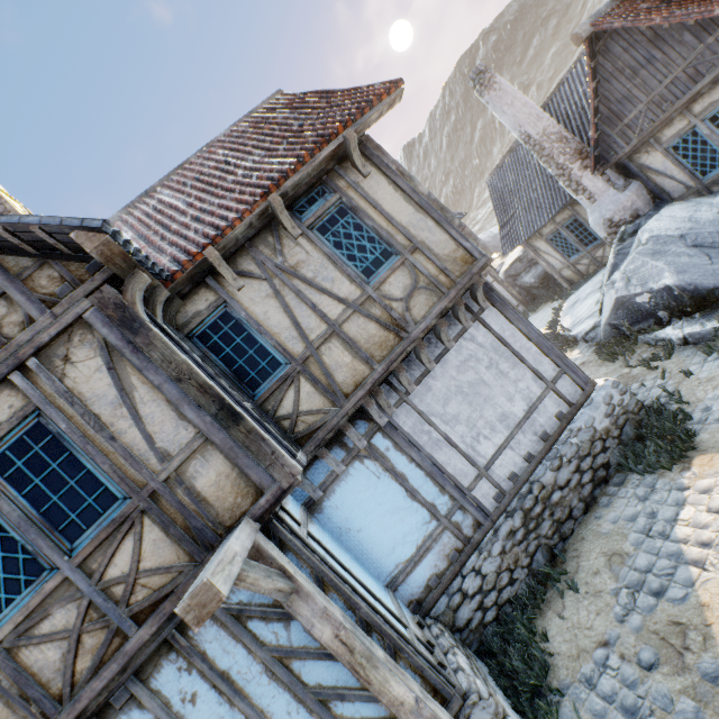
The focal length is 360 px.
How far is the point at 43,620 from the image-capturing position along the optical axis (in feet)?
11.1

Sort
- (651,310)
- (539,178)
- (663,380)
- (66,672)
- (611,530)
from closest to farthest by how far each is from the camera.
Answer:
(66,672)
(611,530)
(663,380)
(651,310)
(539,178)

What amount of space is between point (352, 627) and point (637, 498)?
15.2 ft

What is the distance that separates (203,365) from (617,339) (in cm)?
953

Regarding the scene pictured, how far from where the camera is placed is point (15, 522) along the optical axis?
346cm

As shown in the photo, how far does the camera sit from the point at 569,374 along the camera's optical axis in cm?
643

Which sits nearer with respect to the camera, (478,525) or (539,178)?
(478,525)

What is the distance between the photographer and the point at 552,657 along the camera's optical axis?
15.0 ft

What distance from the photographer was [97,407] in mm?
3762

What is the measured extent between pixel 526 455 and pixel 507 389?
115 cm

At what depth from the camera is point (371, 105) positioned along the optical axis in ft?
18.7

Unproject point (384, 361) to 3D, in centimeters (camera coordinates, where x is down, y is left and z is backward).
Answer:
(3, -38, -540)

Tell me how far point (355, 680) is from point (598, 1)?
3813 inches

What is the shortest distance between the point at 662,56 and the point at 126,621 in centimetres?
1412

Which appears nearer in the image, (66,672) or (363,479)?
(66,672)

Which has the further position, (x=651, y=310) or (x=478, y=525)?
(x=651, y=310)

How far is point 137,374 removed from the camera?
387cm

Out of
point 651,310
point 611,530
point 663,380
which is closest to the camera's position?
point 611,530

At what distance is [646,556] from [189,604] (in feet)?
17.7

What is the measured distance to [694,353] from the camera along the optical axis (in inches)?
263

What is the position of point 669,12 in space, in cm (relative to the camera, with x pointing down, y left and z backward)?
(-749, -669, -777)

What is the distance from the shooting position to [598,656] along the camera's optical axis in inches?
165

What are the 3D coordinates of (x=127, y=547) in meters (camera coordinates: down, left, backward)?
(1.88, 2.32, -3.59)
